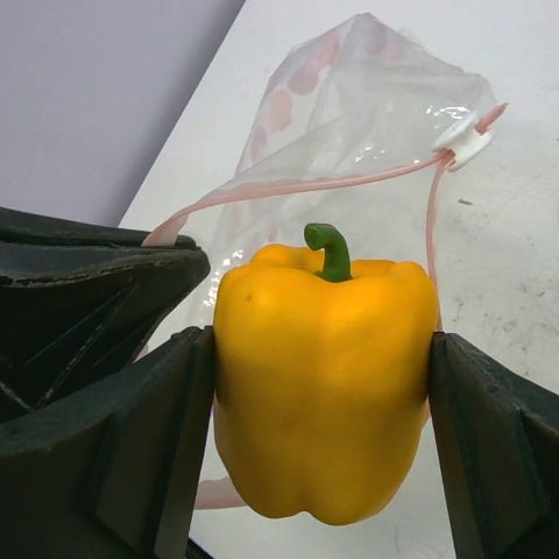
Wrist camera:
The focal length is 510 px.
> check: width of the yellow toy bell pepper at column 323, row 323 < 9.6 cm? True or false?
True
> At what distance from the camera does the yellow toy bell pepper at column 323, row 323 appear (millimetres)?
127 mm
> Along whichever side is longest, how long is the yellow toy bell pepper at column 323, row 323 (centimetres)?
8.1 cm
